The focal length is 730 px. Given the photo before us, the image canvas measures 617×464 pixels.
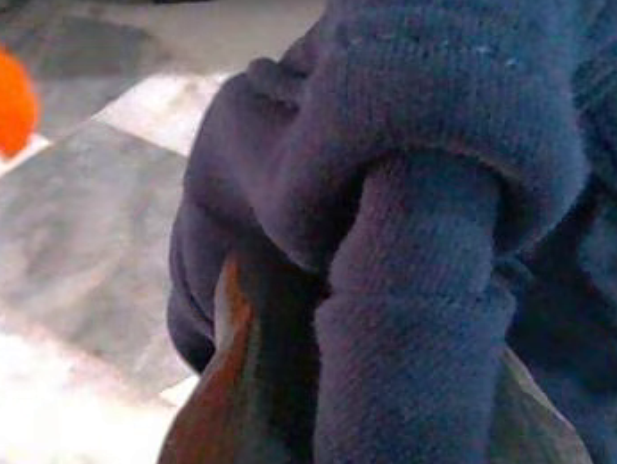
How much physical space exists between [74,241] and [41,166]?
0.457 ft

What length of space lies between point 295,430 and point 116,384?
2.712 ft

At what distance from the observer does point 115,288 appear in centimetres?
89.5

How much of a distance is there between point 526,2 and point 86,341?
2.870 ft

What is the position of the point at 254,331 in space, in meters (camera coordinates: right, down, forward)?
(-0.005, 0.010, 0.071)

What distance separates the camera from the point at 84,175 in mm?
978

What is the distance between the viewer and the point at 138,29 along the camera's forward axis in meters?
1.079

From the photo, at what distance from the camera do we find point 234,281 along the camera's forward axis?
0.084 m

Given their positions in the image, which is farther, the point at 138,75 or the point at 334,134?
the point at 138,75

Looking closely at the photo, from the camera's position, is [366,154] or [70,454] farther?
[70,454]

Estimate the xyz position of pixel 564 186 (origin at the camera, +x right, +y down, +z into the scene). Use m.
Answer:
(0.021, -0.004, 0.060)

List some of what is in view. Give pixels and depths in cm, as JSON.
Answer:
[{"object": "dark navy knitted garment", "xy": [505, 95], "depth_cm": 5.7}]

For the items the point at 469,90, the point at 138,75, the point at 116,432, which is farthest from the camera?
the point at 138,75

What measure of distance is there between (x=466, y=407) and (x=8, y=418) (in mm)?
902

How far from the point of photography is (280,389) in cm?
6.6

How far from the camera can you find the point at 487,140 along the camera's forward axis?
0.057 meters

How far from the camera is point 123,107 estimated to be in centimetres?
102.1

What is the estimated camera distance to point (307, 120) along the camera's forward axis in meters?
0.063
